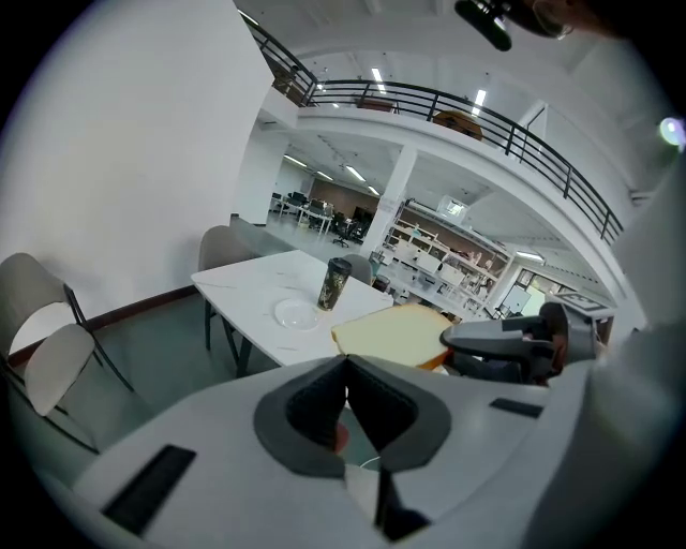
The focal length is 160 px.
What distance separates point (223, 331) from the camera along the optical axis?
1027 millimetres

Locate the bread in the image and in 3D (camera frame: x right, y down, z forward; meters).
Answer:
(389, 332), at (0.050, 0.064, 0.167)

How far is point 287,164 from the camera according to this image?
448.0cm

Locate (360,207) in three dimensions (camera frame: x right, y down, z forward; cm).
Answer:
(56.0, -221.1, 503.3)

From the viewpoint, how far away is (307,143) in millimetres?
3769

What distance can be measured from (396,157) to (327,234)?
10.696ft

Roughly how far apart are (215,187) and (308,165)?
4.529 metres

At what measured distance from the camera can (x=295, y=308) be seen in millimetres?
528

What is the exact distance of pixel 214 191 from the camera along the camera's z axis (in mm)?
1005

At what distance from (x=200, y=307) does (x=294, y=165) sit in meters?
5.279

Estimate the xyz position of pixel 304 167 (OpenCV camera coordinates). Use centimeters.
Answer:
(-130.0, -362.2, 479.3)

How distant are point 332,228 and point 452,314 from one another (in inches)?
170.84

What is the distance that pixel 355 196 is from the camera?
5.028 m

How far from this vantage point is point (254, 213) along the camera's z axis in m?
4.250

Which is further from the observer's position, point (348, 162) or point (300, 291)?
point (348, 162)

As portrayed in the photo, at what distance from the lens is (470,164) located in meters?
1.664

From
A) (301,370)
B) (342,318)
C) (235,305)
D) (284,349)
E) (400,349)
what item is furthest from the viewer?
(342,318)

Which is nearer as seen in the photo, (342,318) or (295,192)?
(342,318)
